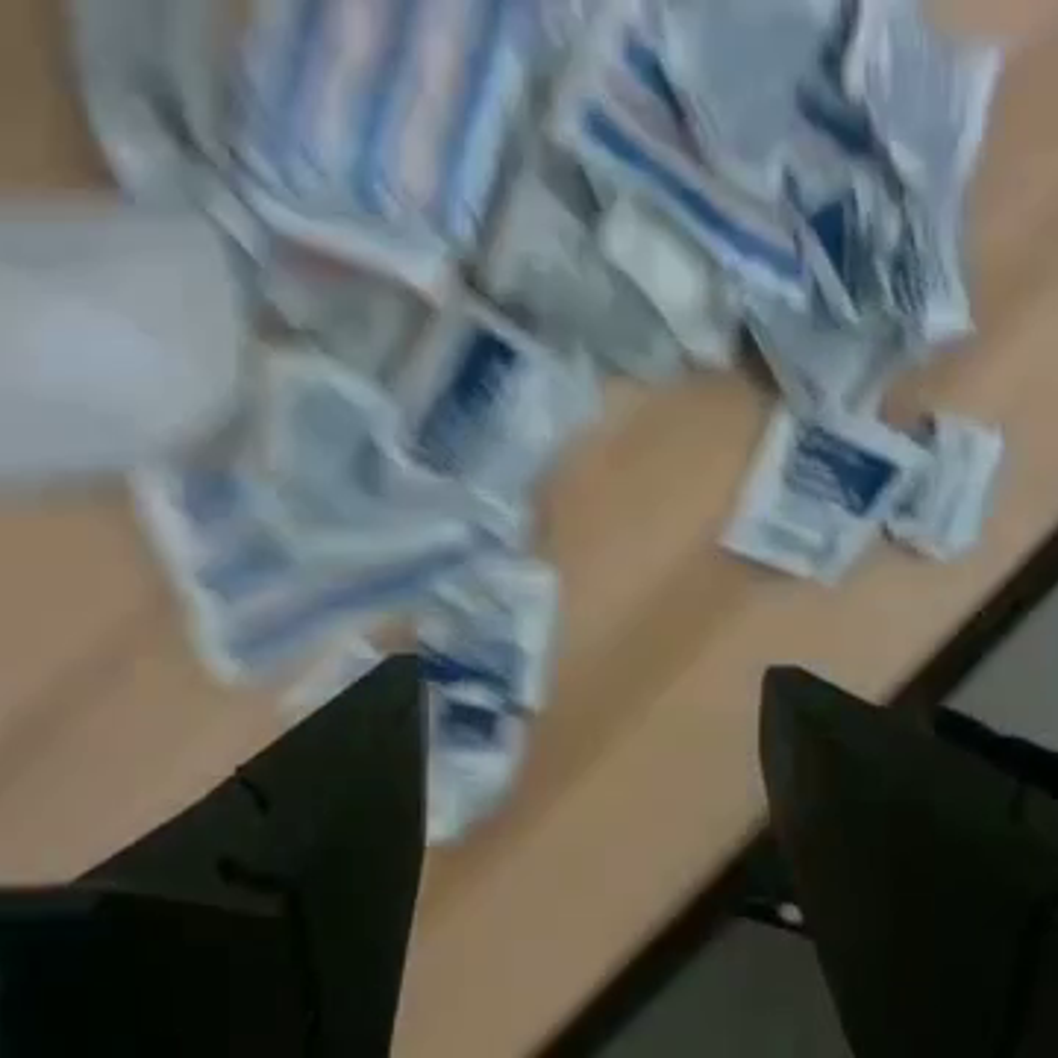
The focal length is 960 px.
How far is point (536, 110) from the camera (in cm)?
21.2
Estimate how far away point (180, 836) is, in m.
0.066
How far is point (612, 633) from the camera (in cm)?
27.4
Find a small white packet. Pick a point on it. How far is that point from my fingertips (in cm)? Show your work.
Where the fingertips would meet: pixel (608, 705), depth ≈ 11.0 cm
Small white packet: pixel (836, 465), depth ≈ 27.9 cm
Ahead = object depth - fingertip depth = 27.9 - 11.0 = 16.9 cm
Right of the fingertips ≈ 8.3 cm
Down from the fingertips ≈ -4.0 cm
Total distance = sqrt(ahead^2 + right^2 + down^2) = sqrt(16.9^2 + 8.3^2 + (-4.0)^2) = 19.2 cm
